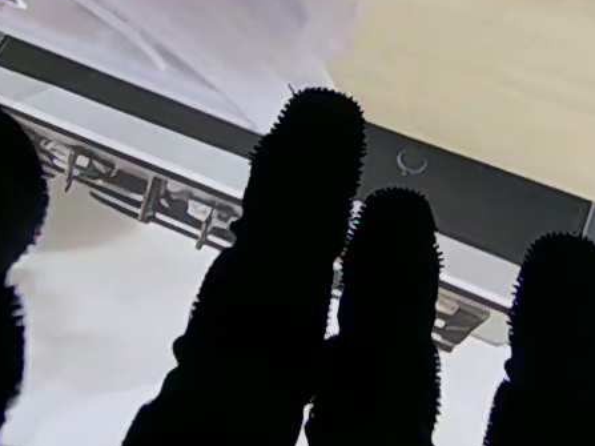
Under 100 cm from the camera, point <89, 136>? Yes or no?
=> Yes.
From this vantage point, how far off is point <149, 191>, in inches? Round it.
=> 23 in.
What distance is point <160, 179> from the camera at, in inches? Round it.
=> 23 in.
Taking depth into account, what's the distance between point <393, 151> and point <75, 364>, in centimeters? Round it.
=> 30 cm.
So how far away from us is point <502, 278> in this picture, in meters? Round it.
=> 0.51 m.
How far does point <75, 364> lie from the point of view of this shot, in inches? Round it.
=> 23 in.
